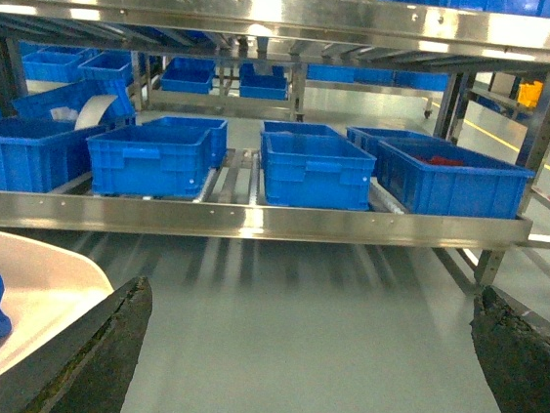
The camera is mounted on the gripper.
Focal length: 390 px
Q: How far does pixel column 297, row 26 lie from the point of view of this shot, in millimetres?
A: approx. 840mm
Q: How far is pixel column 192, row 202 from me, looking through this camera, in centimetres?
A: approx. 111.3cm
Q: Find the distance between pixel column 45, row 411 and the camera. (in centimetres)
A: approx. 6.3cm
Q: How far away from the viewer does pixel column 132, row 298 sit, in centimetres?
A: approx. 9.0cm
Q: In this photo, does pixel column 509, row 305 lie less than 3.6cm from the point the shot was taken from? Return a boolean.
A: false
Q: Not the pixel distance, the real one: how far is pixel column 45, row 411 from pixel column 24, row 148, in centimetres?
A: approx. 123.1cm
